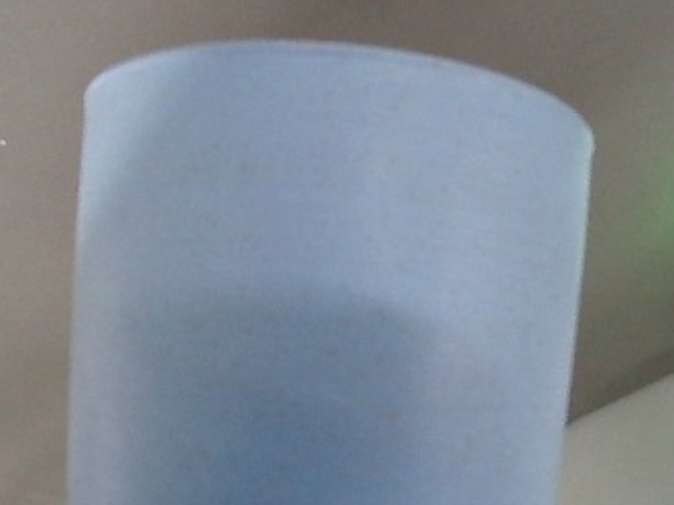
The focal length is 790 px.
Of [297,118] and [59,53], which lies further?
[59,53]

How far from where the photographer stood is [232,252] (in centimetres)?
8.0

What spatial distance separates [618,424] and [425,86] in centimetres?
87.9

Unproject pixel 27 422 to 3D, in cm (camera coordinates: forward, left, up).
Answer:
(90.6, 35.5, -19.6)

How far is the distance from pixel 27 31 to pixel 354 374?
1.683 feet

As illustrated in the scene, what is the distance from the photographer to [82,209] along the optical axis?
97 millimetres

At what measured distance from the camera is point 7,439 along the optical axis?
0.93 meters

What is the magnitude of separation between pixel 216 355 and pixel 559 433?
0.150 ft

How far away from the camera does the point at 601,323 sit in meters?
0.78

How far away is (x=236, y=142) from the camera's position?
8.0 cm

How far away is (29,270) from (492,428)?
0.69 metres

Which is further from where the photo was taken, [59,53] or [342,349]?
[59,53]

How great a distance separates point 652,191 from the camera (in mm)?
640

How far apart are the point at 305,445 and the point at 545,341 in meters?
0.03

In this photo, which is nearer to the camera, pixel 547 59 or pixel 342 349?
pixel 342 349

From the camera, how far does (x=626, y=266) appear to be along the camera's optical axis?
0.71 m

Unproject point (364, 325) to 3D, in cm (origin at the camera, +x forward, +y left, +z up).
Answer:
(7.8, -0.3, -0.7)

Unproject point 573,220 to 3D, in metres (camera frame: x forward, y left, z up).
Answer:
(0.096, -0.029, 0.004)

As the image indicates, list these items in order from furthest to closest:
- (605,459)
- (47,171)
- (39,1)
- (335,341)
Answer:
(605,459)
(47,171)
(39,1)
(335,341)

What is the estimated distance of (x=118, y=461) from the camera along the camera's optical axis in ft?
0.28

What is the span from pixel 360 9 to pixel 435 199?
1.501 feet

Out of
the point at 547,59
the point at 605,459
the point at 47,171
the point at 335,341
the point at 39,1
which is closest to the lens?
the point at 335,341

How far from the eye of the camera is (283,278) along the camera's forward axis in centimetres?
7.8
